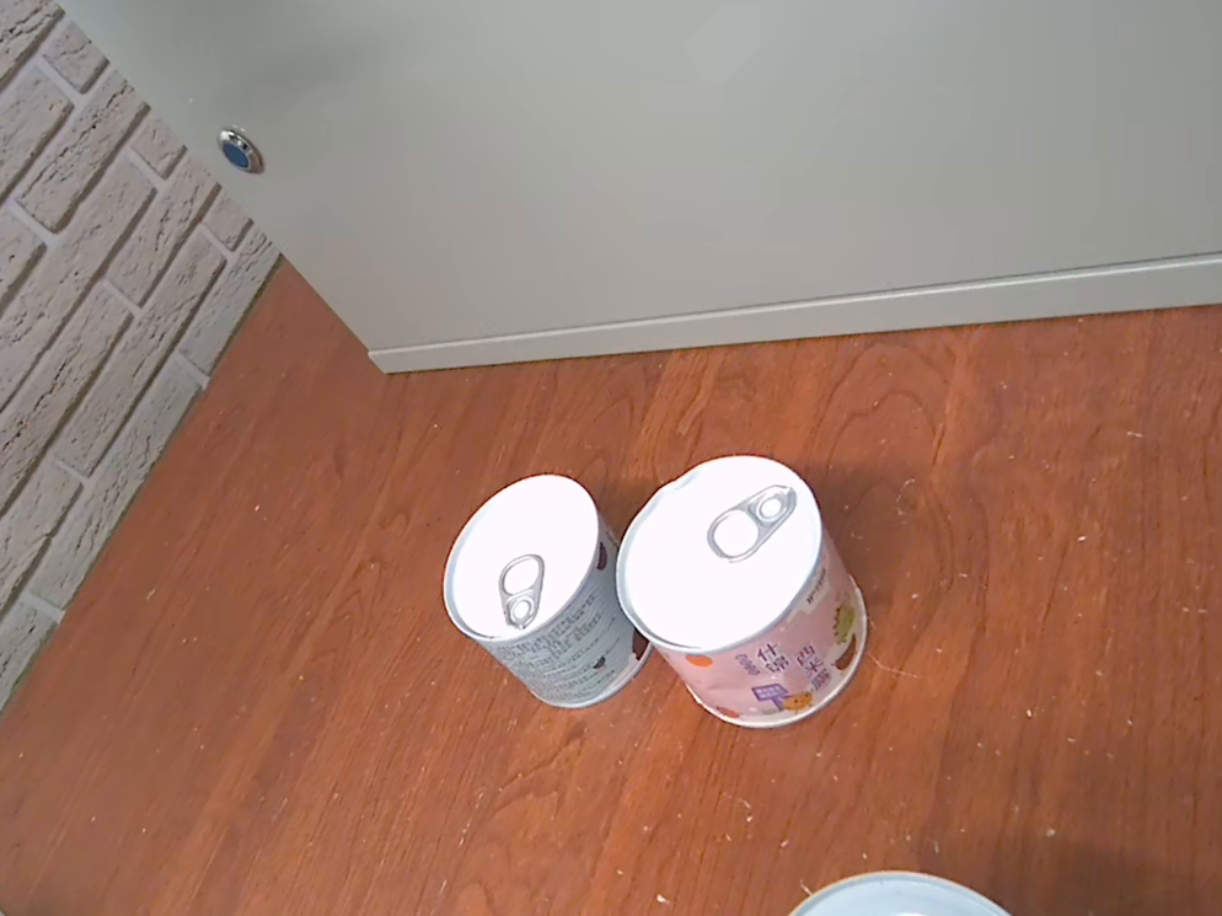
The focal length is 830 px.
- the pink can at (x=740, y=594) grip opening (inches): 3
- camera-to-white-ended can at (x=528, y=583) distance (inches): 13
- the white-ended can at (x=528, y=583) len (inches): 4
- longest extent of the pink can at (x=740, y=594) (inches): 4
- the pink can at (x=740, y=594) z distance from camera (inches): 11
